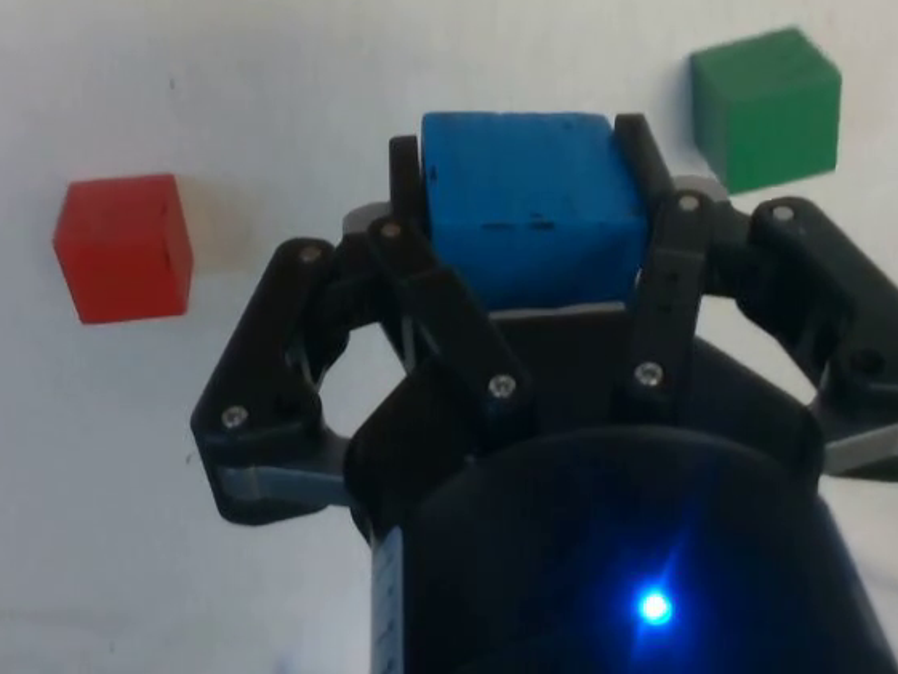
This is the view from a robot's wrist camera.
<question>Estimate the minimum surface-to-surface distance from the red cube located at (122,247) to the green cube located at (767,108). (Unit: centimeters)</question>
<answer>24.5 cm</answer>
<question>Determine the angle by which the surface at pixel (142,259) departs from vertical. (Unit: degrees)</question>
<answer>85 deg</answer>
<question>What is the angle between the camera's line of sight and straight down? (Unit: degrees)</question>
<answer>41 deg</answer>
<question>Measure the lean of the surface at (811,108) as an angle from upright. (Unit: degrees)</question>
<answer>87 deg</answer>
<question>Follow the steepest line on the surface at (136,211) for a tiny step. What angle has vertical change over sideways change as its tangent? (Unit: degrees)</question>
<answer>87 deg</answer>
